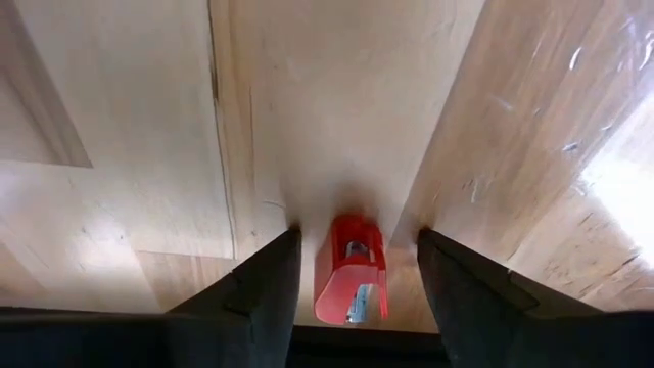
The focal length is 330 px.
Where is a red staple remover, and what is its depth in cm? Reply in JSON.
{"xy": [351, 264], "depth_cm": 8.6}
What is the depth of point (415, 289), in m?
0.119
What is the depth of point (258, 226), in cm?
9.9
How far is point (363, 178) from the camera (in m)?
0.086
